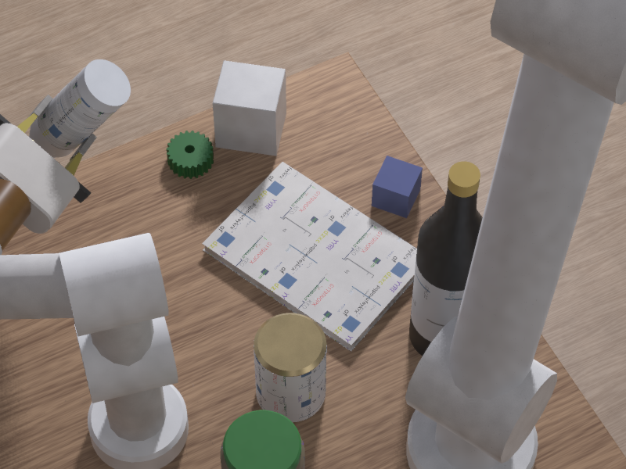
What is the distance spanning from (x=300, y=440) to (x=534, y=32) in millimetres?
546

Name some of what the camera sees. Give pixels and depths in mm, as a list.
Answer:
- can (290,366): 1783 mm
- box (250,108): 1992 mm

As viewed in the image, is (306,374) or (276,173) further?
(276,173)

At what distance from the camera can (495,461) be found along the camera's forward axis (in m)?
1.797

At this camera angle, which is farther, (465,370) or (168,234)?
(168,234)

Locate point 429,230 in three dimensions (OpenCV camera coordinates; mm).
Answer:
(115, -4, 1756)

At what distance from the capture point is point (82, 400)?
1885 mm

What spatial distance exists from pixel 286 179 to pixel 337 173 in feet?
0.207

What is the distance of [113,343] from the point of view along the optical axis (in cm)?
165.8

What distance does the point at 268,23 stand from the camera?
311.7cm

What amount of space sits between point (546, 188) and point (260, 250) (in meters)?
0.580

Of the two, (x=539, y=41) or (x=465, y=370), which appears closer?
(x=539, y=41)

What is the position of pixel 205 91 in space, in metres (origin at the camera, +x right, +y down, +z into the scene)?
(-0.184, -0.244, 3.033)

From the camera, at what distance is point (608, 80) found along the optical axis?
4.310ft

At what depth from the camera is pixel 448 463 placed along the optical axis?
5.932ft

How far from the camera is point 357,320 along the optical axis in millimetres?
1924

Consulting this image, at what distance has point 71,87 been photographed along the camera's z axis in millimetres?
1815

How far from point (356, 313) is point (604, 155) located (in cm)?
114.5
